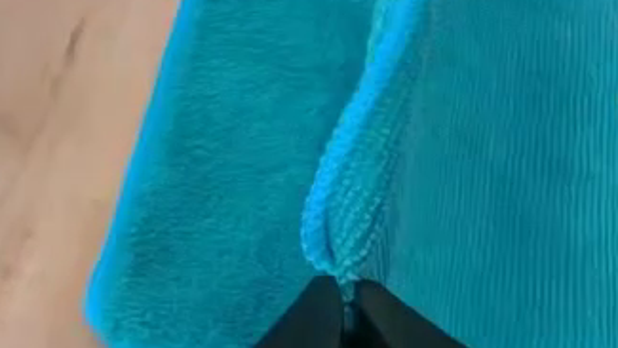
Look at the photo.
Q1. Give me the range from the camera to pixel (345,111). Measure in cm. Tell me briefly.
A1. From where the picture was taken, pixel (345,111) is about 17.3 centimetres away.

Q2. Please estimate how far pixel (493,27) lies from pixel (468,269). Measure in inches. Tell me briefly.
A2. Pixel (468,269) lies at a distance from pixel (493,27) of about 3.3 inches.

